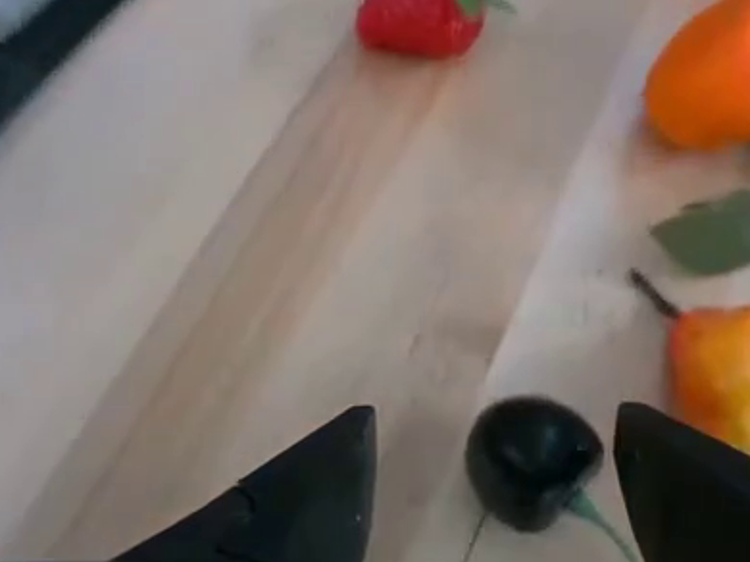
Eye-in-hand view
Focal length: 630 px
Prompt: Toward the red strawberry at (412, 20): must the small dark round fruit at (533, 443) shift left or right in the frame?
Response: left

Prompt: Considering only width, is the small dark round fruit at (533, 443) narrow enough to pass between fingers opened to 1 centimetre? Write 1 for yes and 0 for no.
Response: 0

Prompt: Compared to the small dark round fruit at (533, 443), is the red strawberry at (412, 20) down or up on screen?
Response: up

